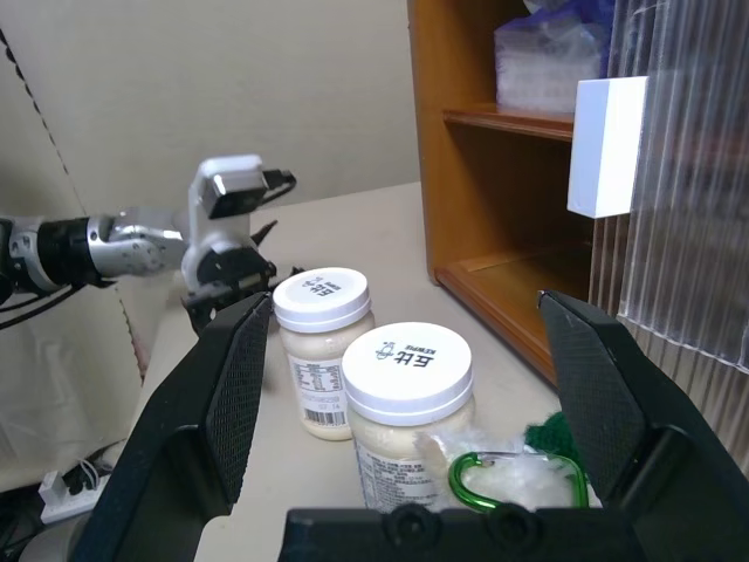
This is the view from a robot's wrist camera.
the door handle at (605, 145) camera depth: 18.2cm.
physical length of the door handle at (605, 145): 5.4cm.
